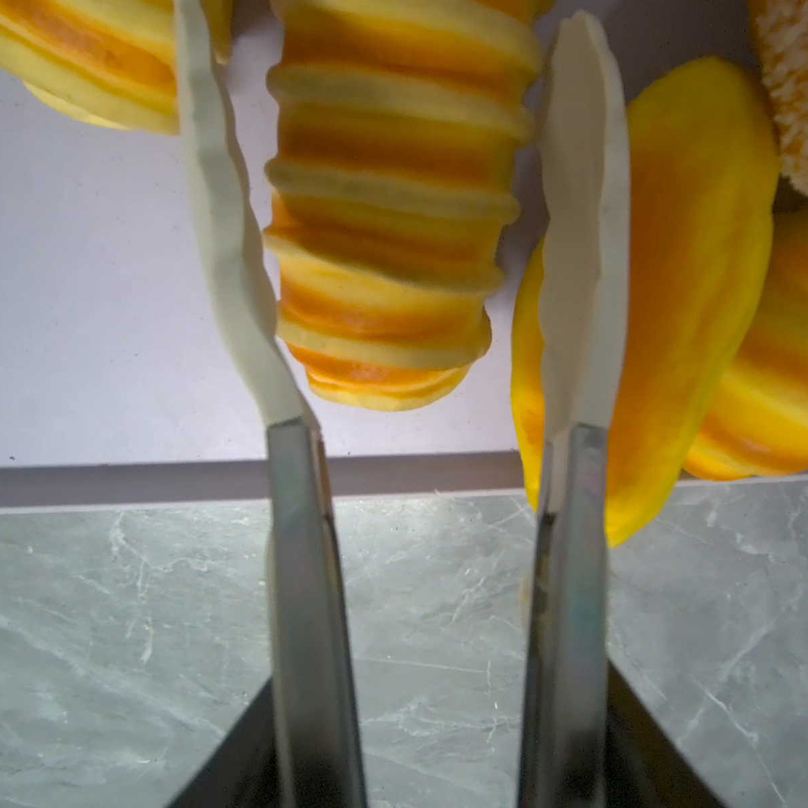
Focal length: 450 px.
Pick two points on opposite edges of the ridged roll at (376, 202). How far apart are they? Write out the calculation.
Physical size ≈ 5.8 cm
Edge pixels: (273, 200), (517, 206)
Size in pixels = √((517 − 273)² + (206 − 200)²) = 244 px
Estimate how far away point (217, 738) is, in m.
0.232
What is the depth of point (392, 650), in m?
0.217
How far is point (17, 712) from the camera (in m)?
0.216
